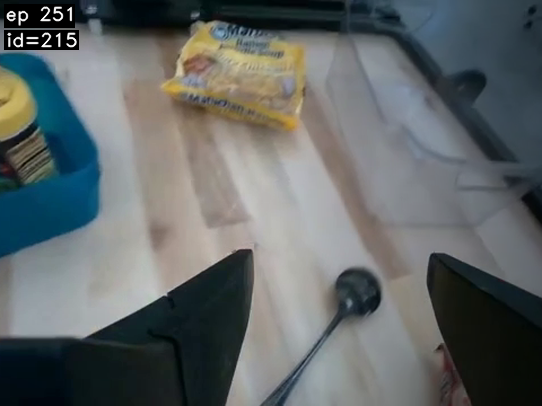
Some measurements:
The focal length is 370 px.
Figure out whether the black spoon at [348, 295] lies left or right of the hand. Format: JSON {"answer": "right"}
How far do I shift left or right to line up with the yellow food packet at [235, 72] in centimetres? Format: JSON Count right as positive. {"right_cm": -8.3}
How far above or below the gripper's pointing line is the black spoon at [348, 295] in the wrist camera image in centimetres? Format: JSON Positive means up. {"up_cm": -11.2}
